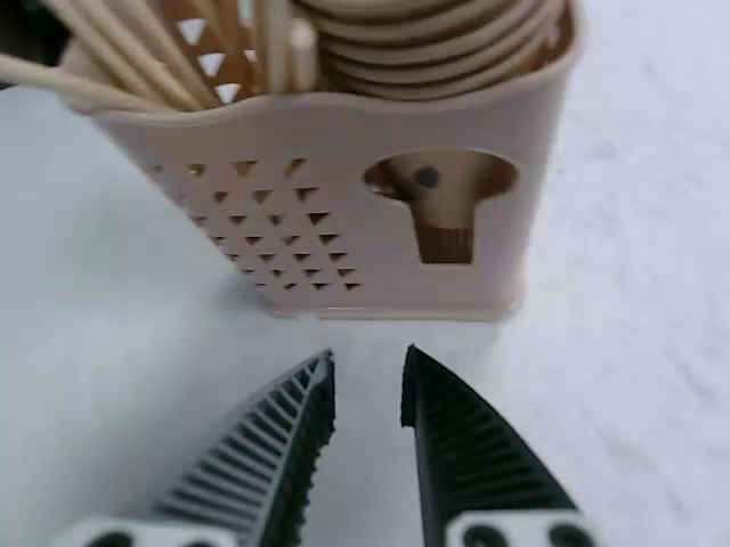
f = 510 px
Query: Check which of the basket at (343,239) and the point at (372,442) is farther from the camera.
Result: The point at (372,442)
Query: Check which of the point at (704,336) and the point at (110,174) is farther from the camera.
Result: The point at (110,174)
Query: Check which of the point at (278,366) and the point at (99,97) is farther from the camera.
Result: The point at (278,366)
